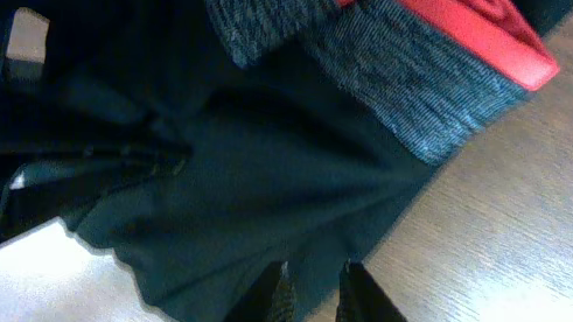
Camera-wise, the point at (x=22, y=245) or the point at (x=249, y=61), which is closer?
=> the point at (x=249, y=61)
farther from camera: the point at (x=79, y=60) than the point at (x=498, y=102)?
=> yes
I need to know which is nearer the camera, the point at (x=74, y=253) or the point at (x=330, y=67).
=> the point at (x=330, y=67)
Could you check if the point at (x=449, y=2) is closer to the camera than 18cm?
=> yes
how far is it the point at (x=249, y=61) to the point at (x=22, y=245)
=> 25.8cm
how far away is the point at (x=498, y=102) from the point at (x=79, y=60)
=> 14.8cm
